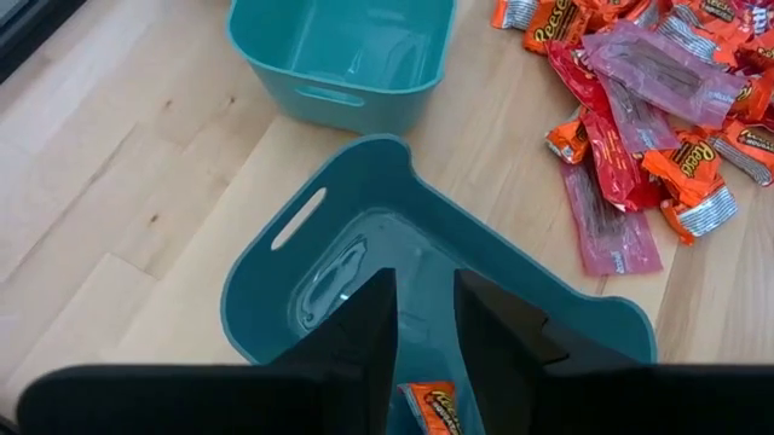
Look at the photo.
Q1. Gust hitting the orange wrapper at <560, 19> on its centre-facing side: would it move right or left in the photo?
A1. right

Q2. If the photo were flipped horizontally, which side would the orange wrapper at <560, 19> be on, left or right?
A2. left

